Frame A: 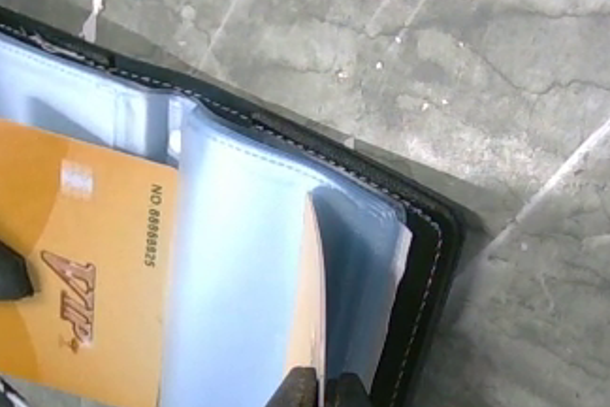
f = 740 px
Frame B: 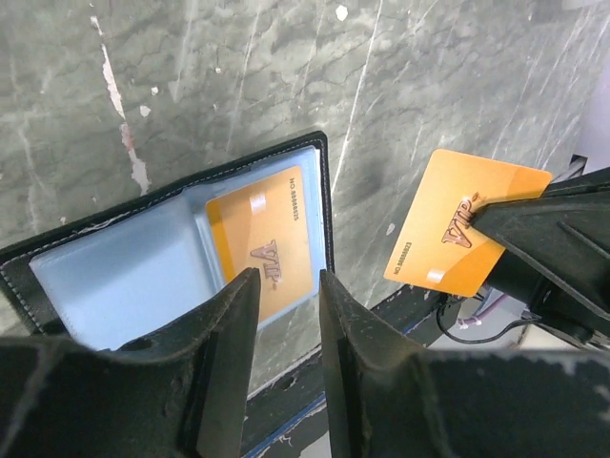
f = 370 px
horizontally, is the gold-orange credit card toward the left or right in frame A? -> left
